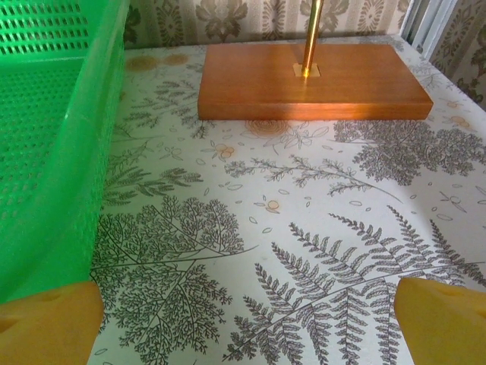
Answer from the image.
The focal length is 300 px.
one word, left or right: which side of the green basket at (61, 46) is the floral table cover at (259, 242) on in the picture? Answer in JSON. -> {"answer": "right"}
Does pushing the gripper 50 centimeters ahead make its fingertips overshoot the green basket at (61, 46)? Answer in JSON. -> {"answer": true}
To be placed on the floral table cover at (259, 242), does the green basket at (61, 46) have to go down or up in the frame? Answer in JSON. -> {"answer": "down"}
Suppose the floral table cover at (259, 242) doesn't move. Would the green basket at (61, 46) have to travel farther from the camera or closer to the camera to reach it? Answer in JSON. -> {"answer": "closer"}
